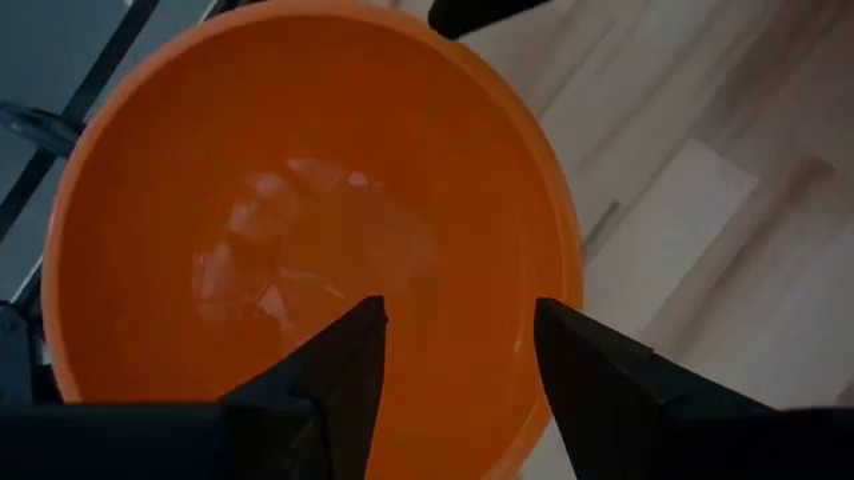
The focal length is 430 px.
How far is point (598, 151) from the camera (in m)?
0.242
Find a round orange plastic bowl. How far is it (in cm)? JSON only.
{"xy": [312, 168], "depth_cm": 23.0}
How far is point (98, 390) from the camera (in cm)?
18.3
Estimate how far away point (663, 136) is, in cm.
23.7
